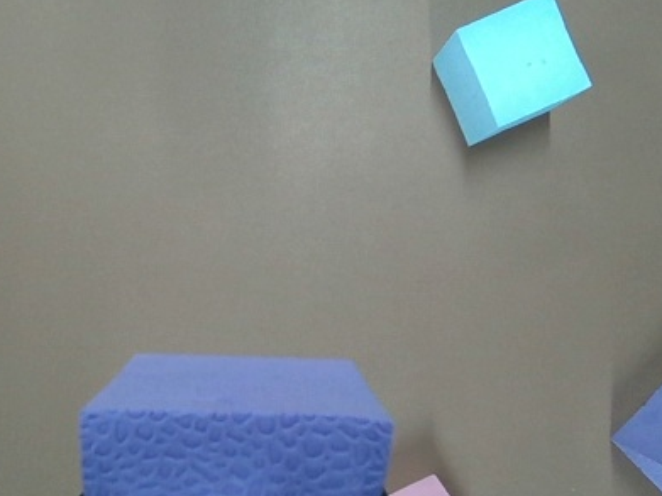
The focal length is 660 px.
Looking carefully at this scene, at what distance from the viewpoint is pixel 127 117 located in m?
0.420

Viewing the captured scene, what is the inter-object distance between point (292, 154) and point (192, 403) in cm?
31.6

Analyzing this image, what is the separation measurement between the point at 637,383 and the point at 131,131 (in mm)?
372

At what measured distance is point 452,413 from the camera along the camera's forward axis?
43.5 cm

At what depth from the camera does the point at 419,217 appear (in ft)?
1.428

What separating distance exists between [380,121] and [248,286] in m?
0.138

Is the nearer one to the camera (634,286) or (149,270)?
(149,270)

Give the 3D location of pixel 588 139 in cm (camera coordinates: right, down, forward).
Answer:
(16.8, -7.1, 44.6)

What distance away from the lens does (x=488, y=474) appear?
1.433 feet

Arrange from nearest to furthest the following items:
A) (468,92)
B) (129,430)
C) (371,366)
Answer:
(129,430), (468,92), (371,366)

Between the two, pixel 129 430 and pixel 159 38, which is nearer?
pixel 129 430

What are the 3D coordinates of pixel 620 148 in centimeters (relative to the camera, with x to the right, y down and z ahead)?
(18.9, -6.5, 44.7)

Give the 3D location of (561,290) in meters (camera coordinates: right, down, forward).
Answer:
(0.151, 0.028, 0.443)

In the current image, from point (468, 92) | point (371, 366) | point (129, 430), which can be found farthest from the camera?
point (371, 366)

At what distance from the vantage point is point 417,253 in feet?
1.427

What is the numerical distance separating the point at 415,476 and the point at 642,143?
0.265m

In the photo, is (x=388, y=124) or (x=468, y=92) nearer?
(x=468, y=92)

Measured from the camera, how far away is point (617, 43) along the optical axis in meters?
0.448

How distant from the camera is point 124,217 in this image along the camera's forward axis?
0.419 m

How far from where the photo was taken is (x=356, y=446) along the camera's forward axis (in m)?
0.126

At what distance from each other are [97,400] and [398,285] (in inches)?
12.64

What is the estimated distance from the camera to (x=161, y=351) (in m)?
0.420

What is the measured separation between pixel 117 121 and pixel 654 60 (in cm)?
35.4
